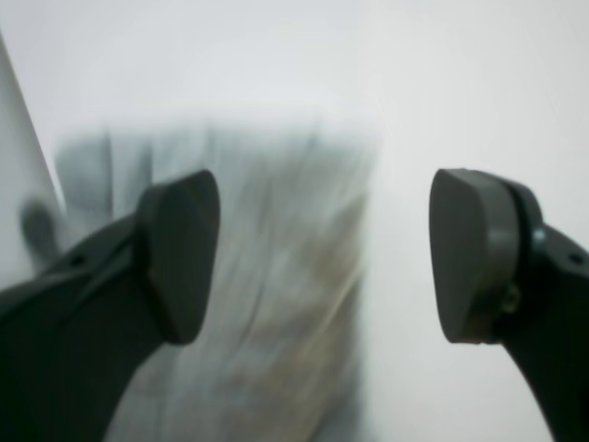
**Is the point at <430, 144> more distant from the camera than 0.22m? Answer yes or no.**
no

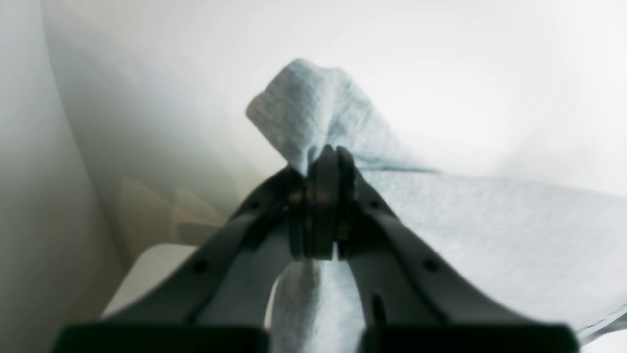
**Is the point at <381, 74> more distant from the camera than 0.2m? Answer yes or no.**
yes

